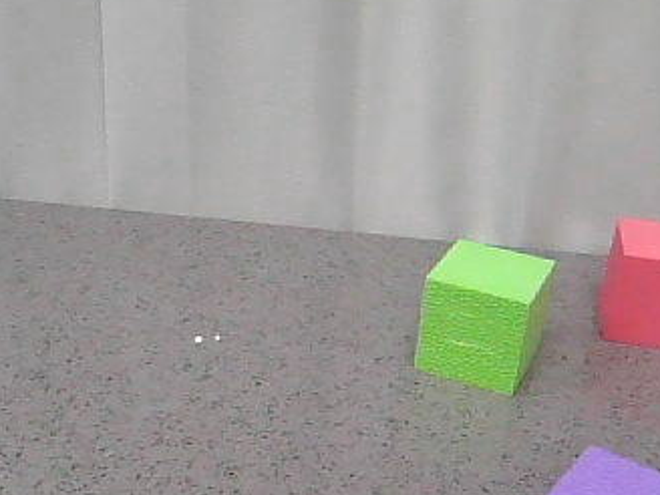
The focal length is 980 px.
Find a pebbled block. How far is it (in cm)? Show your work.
Location: (485, 298)
Edge pixels: (466, 382), (498, 249)
Span in pixels = sqrt((498 - 466)^2 + (382 - 249)^2) = 137 px
Physical span: about 8.1 cm
Depth = focal length * physical span / span in pixels = 980 * 8.1 / 137 = 57.9 cm
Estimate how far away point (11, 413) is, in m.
0.51
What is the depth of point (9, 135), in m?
0.73
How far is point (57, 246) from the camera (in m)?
0.69
